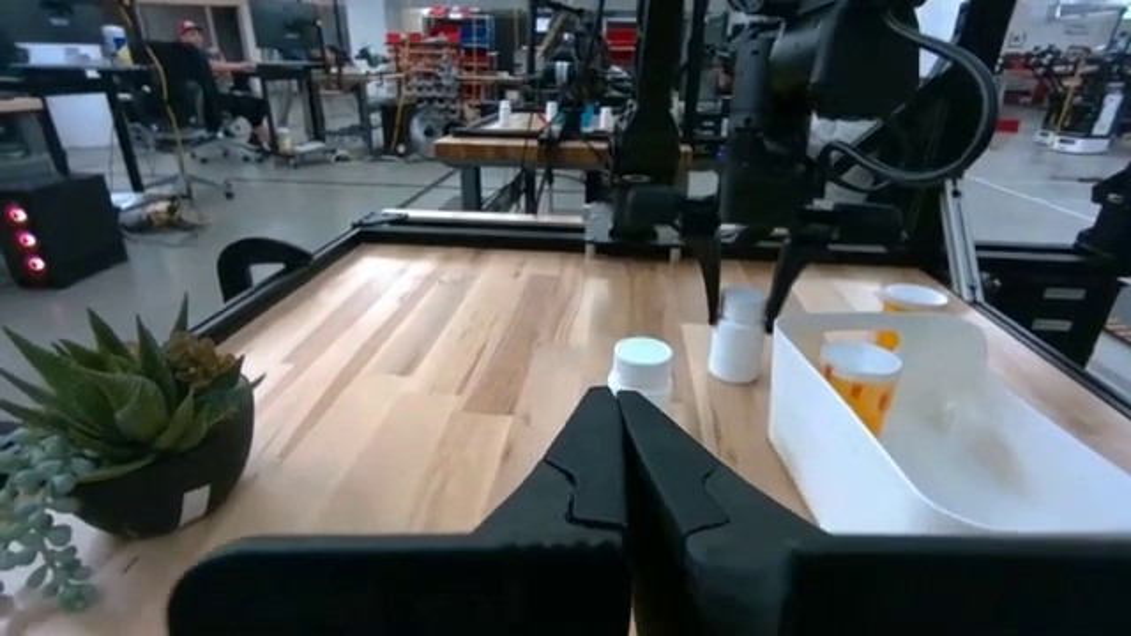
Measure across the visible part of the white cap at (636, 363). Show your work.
Actual span ≈ 3.4 cm
Edges: (614, 363), (670, 363)
Span in pixels = 670 − 614 = 56 px
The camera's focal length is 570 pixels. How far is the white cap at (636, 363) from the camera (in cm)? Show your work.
Depth = focal length × actual span ÷ span in pixels = 570 × 3.4 ÷ 56 = 34.6 cm
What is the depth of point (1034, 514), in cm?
31.4
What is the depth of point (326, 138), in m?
4.967
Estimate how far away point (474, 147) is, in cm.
173.9
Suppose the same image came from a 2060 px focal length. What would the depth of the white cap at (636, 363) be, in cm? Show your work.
Depth = focal length × actual span ÷ span in pixels = 2060 × 3.4 ÷ 56 = 125.1 cm
